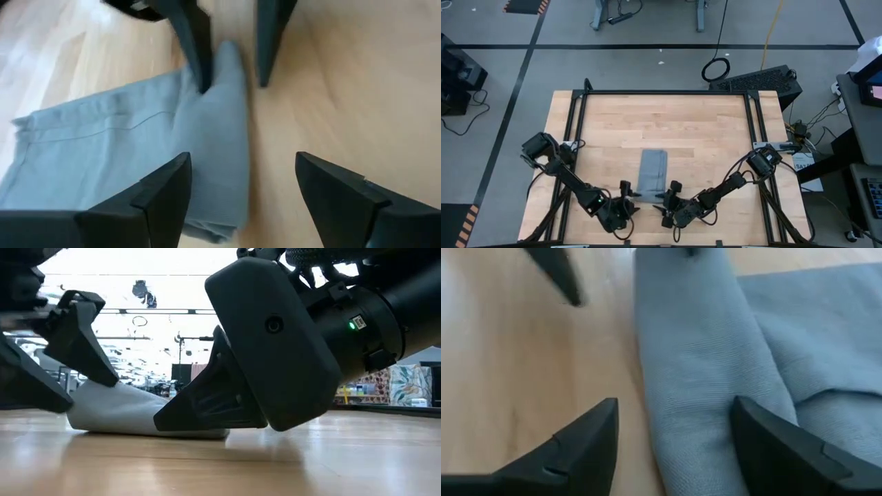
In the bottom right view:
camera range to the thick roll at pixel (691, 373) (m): 0.111
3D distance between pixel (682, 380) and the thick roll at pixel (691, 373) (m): 0.004
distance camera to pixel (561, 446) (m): 0.069
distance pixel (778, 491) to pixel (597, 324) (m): 0.086
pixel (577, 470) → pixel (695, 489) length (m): 0.040
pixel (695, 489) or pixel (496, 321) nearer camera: pixel (695, 489)
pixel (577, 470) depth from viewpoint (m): 0.062
